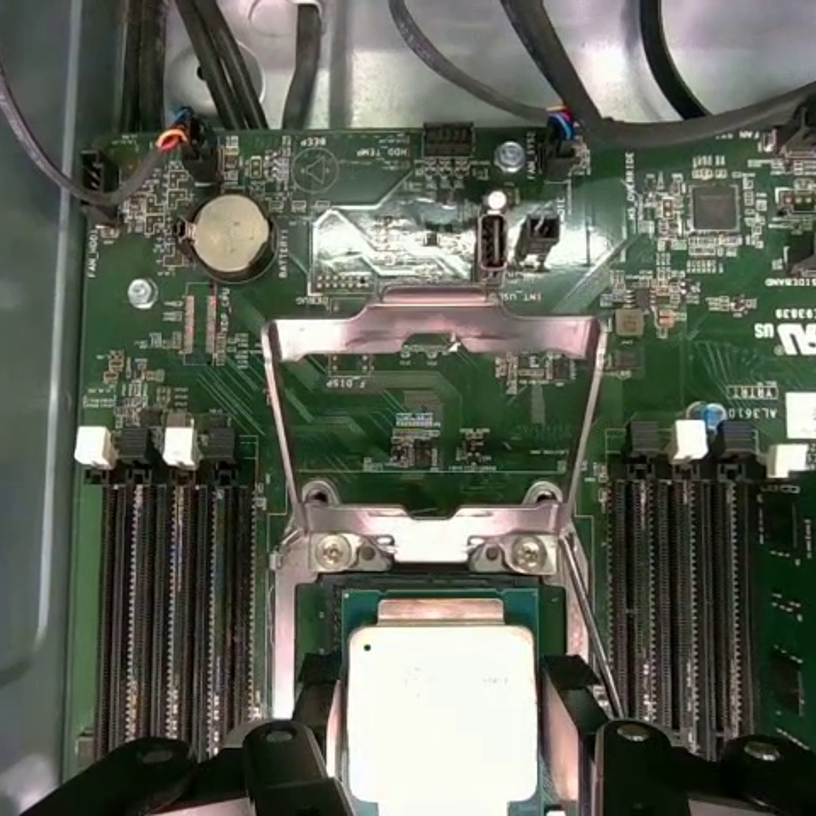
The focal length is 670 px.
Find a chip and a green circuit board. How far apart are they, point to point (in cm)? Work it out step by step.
Chip: at (713, 203), depth ≈ 17.0 cm
Green circuit board: at (679, 247), depth ≈ 17.0 cm
Offset in the image plane ≈ 1.5 cm
Depth offset = 17.0 - 17.0 = 0.0 cm
Distance = √(offset in the image plane² + depth offset²) = √(1.5² + 0.0²) = 1.5 cm
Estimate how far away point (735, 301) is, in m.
0.17
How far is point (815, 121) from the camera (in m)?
0.16
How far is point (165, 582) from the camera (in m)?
0.17
